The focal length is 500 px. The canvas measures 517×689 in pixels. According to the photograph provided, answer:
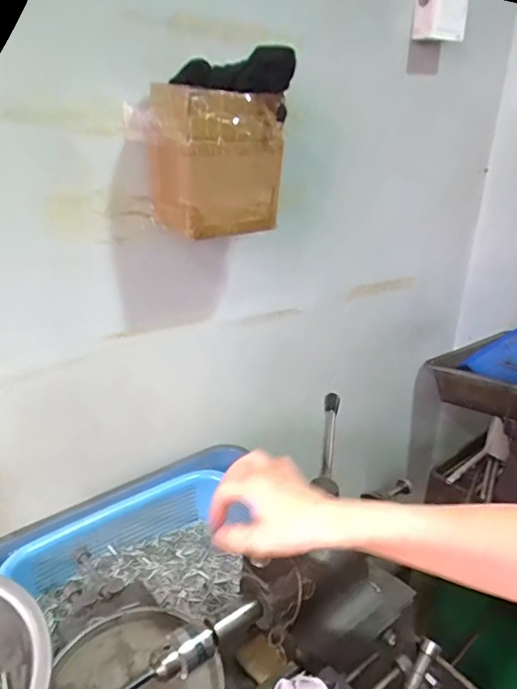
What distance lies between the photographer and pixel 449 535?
0.371 metres

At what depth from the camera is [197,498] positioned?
777 millimetres

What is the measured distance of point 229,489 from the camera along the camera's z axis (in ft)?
1.429

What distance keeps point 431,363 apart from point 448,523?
97.1 cm

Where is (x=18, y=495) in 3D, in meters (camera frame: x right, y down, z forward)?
(-0.362, 0.227, 0.758)

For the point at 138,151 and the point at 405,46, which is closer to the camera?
the point at 138,151

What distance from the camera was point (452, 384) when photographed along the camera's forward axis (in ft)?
3.976

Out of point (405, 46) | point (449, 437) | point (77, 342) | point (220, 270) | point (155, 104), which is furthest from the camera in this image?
point (449, 437)

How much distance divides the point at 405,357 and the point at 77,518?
3.398ft

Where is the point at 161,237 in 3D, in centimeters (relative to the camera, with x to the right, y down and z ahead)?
(-14.2, -15.6, 73.5)

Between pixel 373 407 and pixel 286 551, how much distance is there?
119.4 cm

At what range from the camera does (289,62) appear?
2.009 feet

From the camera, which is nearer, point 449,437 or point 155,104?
point 155,104

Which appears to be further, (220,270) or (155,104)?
(220,270)

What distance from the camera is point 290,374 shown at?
1083mm

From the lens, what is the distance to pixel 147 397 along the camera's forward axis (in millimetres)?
1021

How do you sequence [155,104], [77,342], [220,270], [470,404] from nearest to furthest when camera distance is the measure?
[155,104]
[77,342]
[220,270]
[470,404]

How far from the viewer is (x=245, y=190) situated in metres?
0.664

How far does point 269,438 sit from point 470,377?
0.488 meters

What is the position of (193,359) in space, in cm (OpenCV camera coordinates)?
(-13.6, 3.1, 104.4)

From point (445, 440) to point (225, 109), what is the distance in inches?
44.35

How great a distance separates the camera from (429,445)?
4.795ft

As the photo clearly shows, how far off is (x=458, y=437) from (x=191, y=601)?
100.1 cm
